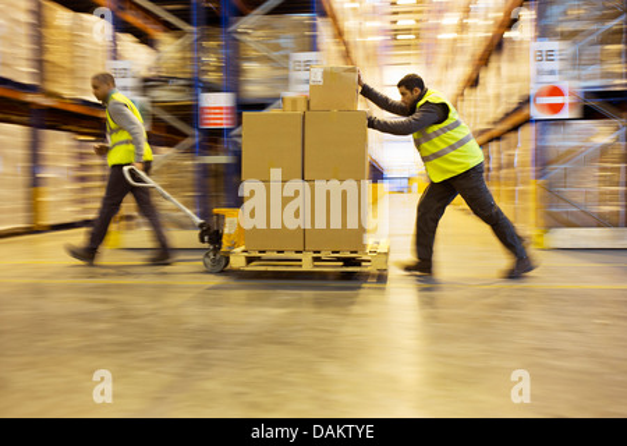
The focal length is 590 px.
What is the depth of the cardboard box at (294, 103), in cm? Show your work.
Opposite edges: (281, 102), (308, 102)
Actual size: about 21.9 cm
Size in the image = 308 - 281 = 27 px
Depth = focal length * actual size / size in the image = 590 * 21.9 / 27 = 478.6 cm
